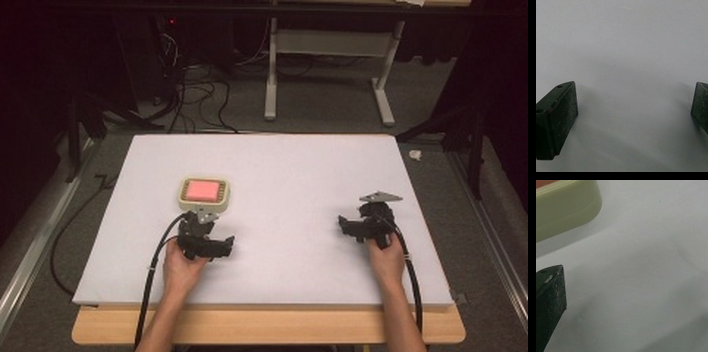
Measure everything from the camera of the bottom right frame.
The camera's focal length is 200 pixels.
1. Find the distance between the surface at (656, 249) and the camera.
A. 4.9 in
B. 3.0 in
A. 4.9 in
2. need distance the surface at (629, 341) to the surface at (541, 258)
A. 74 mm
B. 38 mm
A. 74 mm
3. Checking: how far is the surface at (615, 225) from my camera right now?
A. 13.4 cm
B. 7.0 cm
A. 13.4 cm
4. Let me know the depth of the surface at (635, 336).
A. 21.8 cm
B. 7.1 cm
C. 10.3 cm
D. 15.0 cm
C. 10.3 cm
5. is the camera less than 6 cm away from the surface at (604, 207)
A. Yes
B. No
B. No
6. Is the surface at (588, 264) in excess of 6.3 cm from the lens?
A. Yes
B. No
A. Yes
